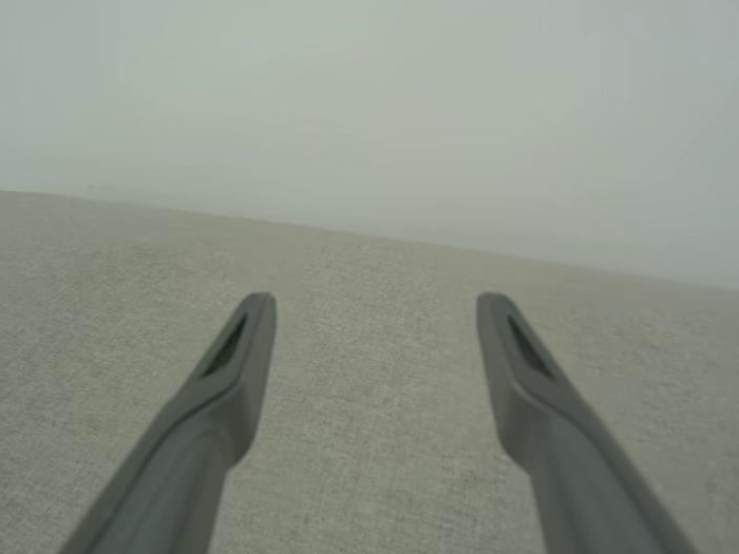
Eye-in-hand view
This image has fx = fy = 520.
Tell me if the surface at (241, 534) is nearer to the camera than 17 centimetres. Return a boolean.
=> False
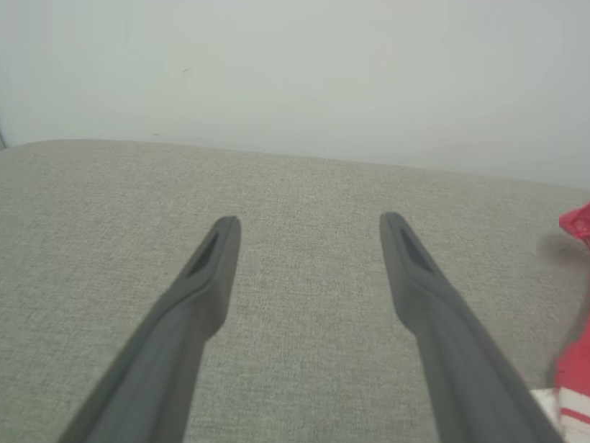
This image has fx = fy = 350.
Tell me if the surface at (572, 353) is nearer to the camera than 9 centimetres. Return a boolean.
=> False
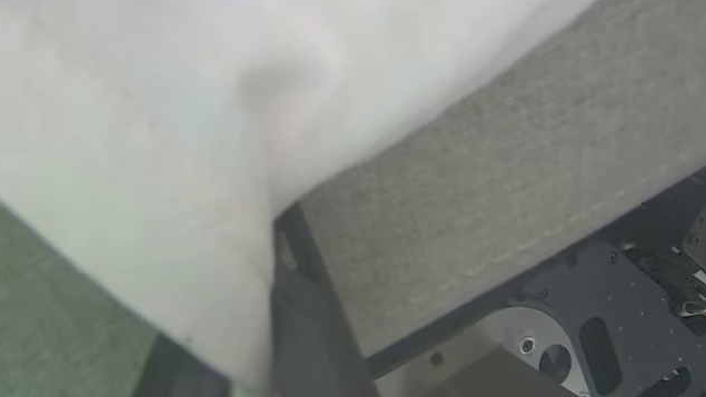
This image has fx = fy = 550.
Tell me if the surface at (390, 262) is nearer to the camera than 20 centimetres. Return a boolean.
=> True
